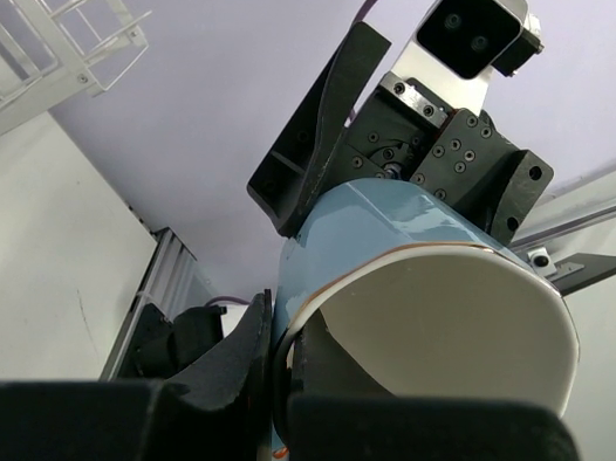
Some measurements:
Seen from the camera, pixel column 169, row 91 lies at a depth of 72 cm.
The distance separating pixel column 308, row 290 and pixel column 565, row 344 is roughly 7 cm.
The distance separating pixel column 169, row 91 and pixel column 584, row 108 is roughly 69 cm.
